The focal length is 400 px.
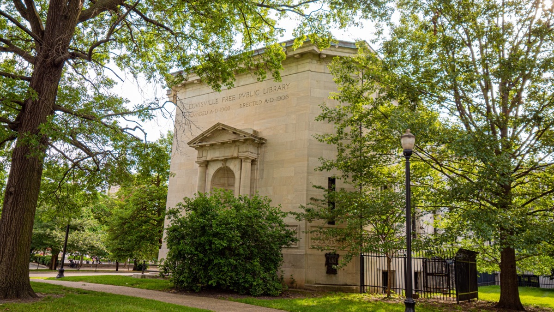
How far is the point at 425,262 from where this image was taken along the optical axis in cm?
1712

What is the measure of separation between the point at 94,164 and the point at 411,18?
14.6 metres

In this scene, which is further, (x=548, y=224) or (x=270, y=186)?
(x=270, y=186)

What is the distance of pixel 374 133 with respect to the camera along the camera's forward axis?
16.9 m

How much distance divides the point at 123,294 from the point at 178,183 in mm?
11151

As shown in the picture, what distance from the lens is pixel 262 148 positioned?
21.3 m

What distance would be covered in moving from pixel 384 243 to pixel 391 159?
3787mm

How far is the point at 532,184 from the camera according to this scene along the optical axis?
1469 cm

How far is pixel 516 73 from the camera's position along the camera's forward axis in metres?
13.6

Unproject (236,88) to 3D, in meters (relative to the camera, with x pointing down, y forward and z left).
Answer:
(-3.95, 23.58, 2.41)

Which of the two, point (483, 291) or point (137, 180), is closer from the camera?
point (137, 180)

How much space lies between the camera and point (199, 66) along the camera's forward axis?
16.0 meters

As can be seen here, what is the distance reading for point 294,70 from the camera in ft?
69.7

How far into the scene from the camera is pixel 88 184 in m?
15.3

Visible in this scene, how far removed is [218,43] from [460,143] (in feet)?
32.2

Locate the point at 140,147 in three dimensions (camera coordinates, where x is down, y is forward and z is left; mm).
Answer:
(-304, 13516, 4619)

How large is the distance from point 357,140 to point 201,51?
736cm

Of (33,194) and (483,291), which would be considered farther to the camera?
(483,291)

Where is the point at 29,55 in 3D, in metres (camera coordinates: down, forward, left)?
(-3.29, 13.05, 8.06)

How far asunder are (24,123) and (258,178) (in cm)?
1143

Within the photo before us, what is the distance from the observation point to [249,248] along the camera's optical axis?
16203 mm

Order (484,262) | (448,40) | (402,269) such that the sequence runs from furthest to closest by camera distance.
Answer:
1. (402,269)
2. (484,262)
3. (448,40)

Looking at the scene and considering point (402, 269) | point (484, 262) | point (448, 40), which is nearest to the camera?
point (448, 40)
